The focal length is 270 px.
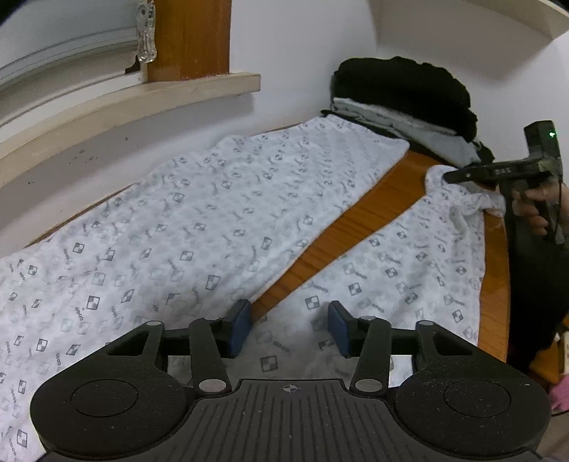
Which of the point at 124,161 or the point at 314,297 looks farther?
the point at 124,161

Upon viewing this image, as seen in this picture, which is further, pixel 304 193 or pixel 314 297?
pixel 304 193

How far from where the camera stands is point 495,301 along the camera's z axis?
0.622 ft

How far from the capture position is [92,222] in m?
0.20

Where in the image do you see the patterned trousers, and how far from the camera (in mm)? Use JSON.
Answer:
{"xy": [199, 220], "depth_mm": 224}

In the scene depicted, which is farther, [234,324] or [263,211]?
[263,211]

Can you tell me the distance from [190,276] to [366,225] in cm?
16.6

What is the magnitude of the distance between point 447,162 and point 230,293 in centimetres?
46.0

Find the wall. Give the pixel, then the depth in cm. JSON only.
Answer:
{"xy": [302, 64], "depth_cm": 42.8}

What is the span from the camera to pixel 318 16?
386 mm

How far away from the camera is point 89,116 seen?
17.6 cm

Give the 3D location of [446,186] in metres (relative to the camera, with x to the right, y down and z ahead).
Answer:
(0.213, -0.077, 0.321)

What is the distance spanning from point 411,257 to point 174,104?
286mm

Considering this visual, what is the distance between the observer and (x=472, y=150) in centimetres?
42.4

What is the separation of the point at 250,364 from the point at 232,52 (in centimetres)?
38.0

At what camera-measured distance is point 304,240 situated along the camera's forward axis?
221mm

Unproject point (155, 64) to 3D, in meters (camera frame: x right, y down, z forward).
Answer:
(-0.183, -0.242, 0.270)

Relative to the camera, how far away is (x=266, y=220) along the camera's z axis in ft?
0.78

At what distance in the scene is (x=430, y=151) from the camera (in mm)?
441
